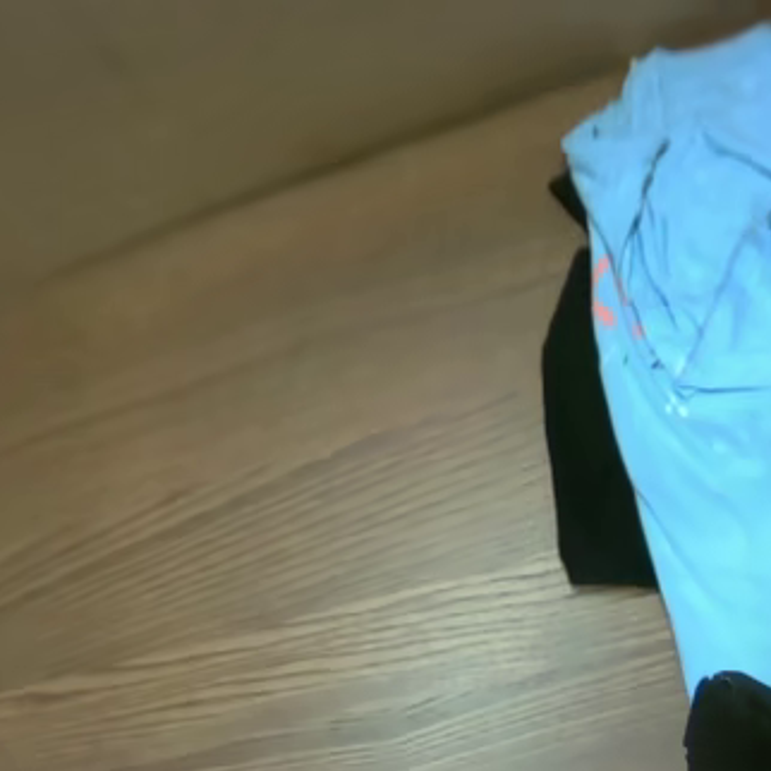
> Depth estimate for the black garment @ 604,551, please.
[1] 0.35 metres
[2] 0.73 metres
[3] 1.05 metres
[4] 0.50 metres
[4] 0.50 metres
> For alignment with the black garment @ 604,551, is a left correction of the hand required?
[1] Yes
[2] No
[2] No
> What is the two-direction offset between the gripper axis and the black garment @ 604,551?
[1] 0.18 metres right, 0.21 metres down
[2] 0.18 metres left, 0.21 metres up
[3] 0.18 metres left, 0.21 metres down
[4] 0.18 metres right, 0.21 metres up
[1] 0.18 metres right, 0.21 metres down
